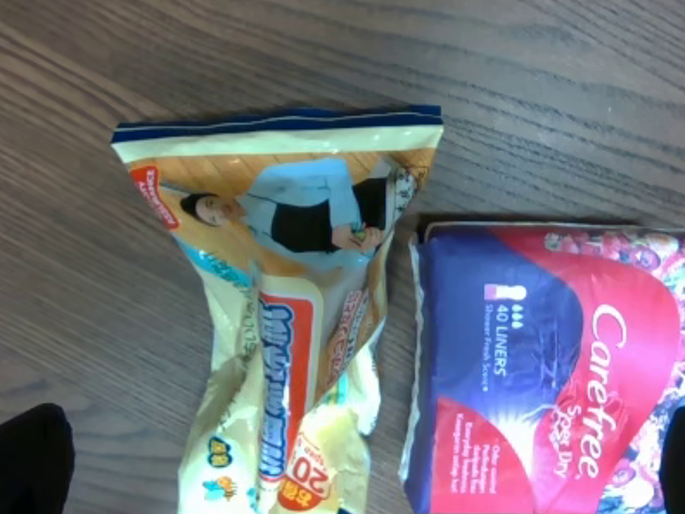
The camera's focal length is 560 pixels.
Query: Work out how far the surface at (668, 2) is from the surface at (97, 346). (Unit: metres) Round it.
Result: 0.33 m
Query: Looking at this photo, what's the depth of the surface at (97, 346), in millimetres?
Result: 305 mm
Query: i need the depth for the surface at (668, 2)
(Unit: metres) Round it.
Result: 0.25 m
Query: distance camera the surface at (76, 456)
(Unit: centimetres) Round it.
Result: 9 cm
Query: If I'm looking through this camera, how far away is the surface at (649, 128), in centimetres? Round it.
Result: 26 cm
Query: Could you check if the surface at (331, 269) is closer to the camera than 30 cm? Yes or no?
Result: yes
